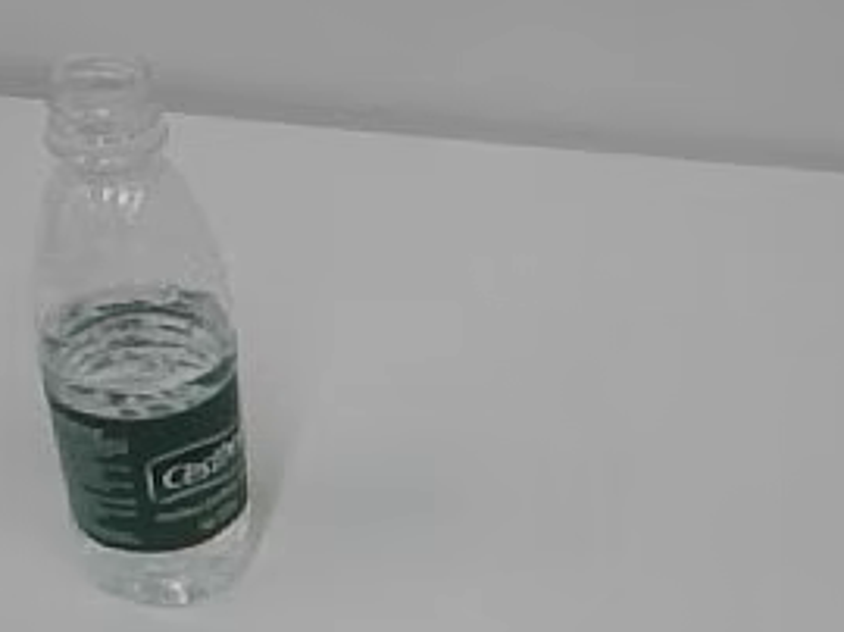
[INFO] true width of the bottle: 5.6 centimeters
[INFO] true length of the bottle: 17.4 centimeters
